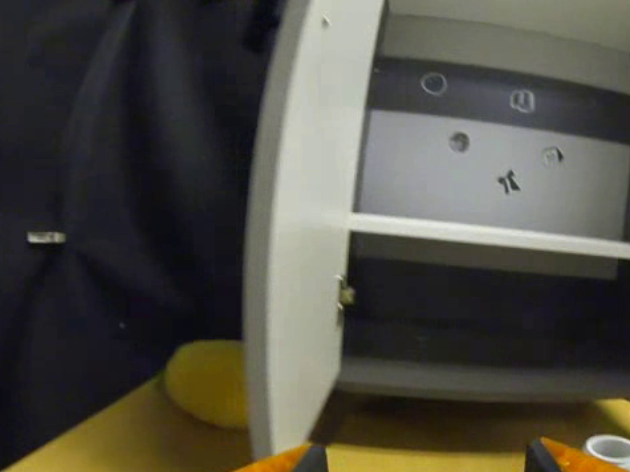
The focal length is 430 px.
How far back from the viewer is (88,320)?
95.5cm

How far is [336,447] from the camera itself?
50.1 centimetres

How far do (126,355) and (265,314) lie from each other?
3.150 ft

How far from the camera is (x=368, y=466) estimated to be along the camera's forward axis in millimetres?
456

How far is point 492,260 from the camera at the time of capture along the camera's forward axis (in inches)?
27.04

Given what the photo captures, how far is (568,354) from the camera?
1.802ft

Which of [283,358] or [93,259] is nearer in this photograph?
[283,358]

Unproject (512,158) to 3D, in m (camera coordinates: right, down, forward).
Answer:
(0.346, -0.163, 0.686)

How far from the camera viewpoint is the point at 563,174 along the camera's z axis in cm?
66.8

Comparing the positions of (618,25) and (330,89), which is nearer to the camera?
(330,89)

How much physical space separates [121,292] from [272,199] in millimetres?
903

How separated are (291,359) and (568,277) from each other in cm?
60.5

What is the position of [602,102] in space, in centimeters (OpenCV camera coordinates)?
(53.0, -30.4, 63.7)

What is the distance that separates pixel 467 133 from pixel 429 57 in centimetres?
18.0

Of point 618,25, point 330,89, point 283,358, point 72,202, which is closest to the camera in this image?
point 283,358

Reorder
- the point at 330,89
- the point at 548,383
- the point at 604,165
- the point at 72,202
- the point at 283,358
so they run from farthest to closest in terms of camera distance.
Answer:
the point at 72,202, the point at 604,165, the point at 548,383, the point at 330,89, the point at 283,358

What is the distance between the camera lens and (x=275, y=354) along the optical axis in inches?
9.90

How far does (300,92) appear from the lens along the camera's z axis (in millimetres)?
242

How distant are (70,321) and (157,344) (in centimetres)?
24.3

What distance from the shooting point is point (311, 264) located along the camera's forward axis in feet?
1.05

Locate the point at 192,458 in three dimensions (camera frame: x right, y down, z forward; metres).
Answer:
(-0.184, 0.325, 0.482)

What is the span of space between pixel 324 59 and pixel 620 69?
0.72m

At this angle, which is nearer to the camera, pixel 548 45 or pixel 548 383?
pixel 548 383
